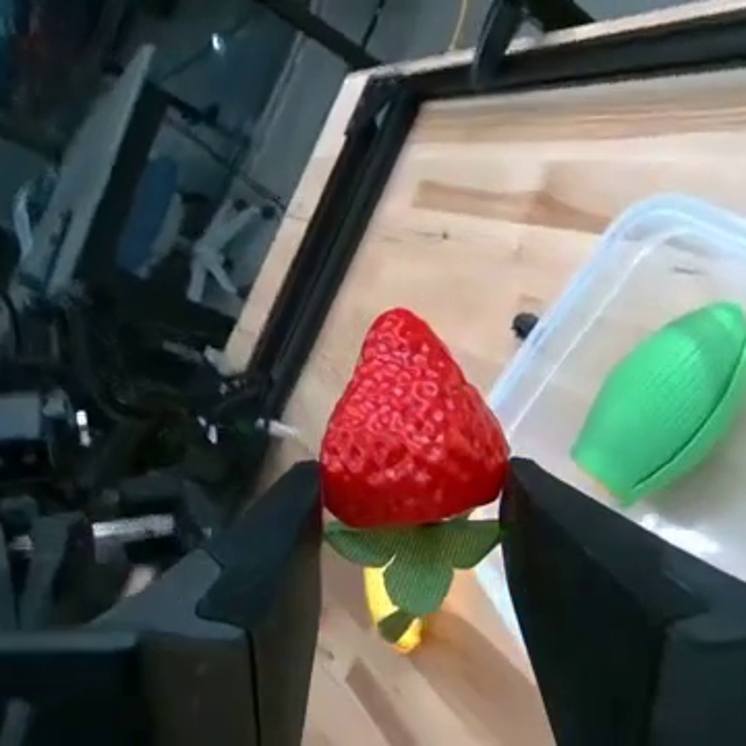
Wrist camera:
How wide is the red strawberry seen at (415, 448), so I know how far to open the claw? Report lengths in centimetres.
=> 2.6 centimetres
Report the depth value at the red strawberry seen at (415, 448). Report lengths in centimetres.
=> 9.9 centimetres
